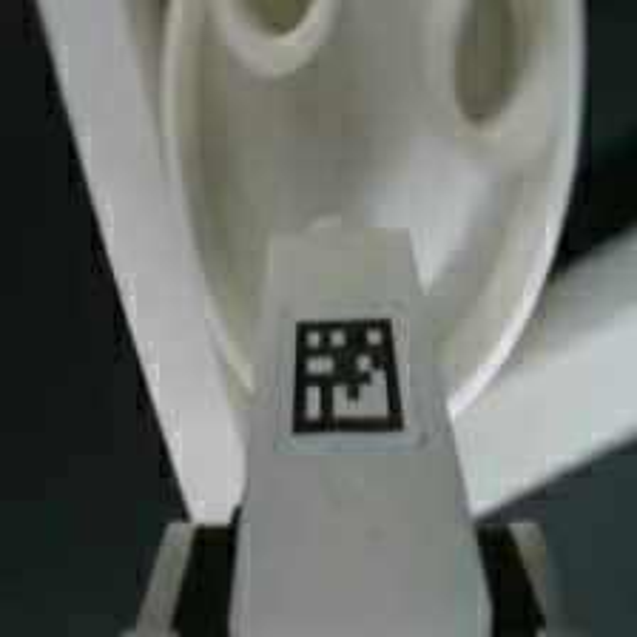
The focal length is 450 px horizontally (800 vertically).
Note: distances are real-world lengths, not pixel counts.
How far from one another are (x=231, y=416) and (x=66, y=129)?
0.244 ft

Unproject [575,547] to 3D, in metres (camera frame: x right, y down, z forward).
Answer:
(0.089, 0.046, 0.158)

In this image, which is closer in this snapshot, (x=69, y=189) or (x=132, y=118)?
(x=132, y=118)

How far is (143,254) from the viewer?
127 mm

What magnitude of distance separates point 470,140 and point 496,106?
0.01 m

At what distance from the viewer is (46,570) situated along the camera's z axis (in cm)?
17.1

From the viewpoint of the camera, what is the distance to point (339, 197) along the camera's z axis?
0.14 metres

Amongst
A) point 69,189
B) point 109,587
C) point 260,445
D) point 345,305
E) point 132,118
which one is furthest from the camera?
point 109,587

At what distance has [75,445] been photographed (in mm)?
162

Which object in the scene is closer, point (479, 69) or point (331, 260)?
point (331, 260)

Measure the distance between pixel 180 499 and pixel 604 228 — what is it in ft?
0.49

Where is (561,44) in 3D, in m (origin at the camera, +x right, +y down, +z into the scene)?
(0.056, -0.036, 0.107)

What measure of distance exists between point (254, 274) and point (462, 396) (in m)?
0.06

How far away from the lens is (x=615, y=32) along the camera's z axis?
0.425 feet

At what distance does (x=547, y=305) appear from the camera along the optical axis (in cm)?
13.9

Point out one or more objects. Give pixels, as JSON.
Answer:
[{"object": "leg", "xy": [348, 427]}]

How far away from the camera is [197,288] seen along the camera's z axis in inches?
4.91

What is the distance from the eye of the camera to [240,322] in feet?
0.43
